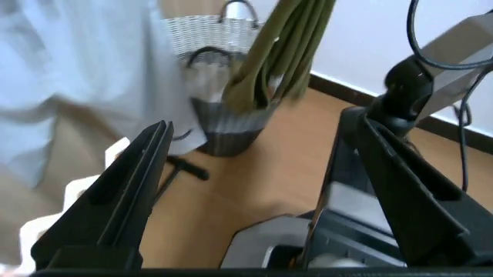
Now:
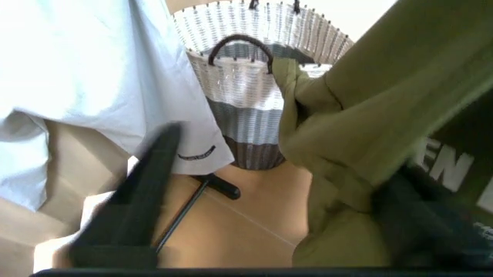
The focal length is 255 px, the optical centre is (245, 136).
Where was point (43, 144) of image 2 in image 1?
[47, 127]
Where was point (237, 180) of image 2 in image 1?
[207, 165]
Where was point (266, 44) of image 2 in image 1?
[231, 51]
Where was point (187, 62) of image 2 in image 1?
[176, 67]
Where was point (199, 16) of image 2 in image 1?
[176, 25]
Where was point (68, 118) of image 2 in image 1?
[89, 102]
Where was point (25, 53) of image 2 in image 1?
[68, 55]
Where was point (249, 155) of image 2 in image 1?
[217, 143]
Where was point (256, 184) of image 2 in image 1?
[222, 168]
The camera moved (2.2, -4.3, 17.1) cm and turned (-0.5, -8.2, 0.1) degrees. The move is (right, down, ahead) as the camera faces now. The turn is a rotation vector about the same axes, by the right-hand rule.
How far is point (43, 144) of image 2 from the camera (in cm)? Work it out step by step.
Match in image 1: (47, 127)
Lens distortion: small
Corrected for the turn = (47, 127) rotated by (0.5, 8.2, -0.1) degrees = (100, 126)
Shift in x = 100 - 43 = 57 px
Pixels from centre = 100 - 245 = -145 px
Depth = (focal length × move right - pixels from centre × move ahead) / shift = (255 × 2.2 - (-145) × 17.1) / 57 = (561 - (-2479.5)) / 57 = 3040.5 / 57 = 53.3 cm
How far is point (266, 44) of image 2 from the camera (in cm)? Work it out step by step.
Match in image 1: (231, 51)
Lens distortion: small
Corrected for the turn = (231, 51) rotated by (0.5, 8.2, -0.1) degrees = (267, 48)
Shift in y = 48 - 44 = 4 px, too small to triangulate
Depth ≈ 85.5 cm
